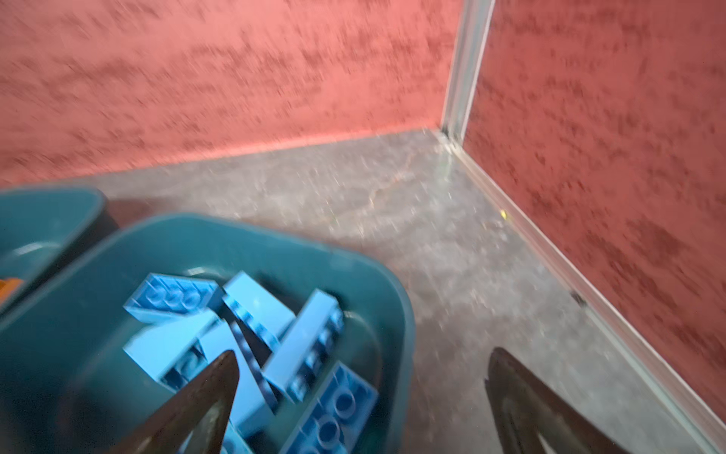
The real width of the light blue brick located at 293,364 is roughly 0.034 meters.
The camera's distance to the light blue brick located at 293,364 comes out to 0.167 meters.
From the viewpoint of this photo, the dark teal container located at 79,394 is 0.180 meters away.
